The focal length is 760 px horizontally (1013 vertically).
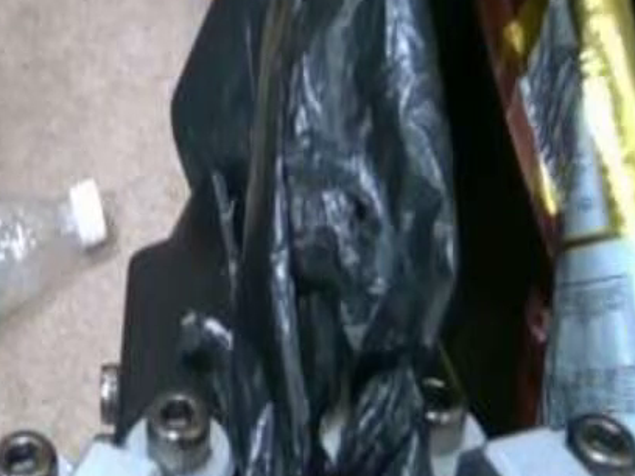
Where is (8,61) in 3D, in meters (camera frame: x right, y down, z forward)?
(-0.241, -0.105, 0.555)

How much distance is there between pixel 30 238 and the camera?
45.1cm

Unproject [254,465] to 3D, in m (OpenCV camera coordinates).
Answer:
(-0.009, 0.023, 0.103)

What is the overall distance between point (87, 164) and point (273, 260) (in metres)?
0.45

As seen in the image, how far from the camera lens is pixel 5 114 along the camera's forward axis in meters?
0.53

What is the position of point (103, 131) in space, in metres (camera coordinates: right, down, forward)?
(-0.156, -0.059, 0.532)

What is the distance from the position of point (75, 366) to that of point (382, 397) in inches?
15.45

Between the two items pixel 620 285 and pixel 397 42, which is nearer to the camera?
pixel 397 42

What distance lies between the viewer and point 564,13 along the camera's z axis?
0.16 m

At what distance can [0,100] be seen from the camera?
1.767 ft

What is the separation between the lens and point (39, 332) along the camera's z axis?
1.519ft

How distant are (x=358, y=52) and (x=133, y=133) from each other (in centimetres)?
44.6

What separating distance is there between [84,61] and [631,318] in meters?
0.49

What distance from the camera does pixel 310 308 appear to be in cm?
10.5

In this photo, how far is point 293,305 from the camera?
0.10 m

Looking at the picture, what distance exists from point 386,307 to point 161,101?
466 millimetres

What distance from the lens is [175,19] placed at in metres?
0.58

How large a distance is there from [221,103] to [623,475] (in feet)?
0.30

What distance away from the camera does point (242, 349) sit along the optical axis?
0.365 ft
